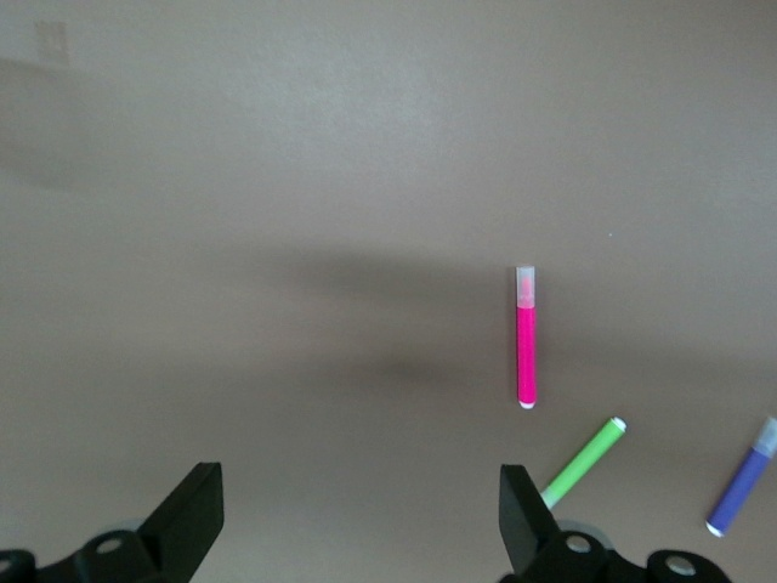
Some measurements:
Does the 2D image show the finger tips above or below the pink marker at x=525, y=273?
below
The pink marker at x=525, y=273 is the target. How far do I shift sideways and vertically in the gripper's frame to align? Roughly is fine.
right 13 centimeters, up 6 centimeters
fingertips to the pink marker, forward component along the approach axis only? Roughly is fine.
approximately 25 centimeters
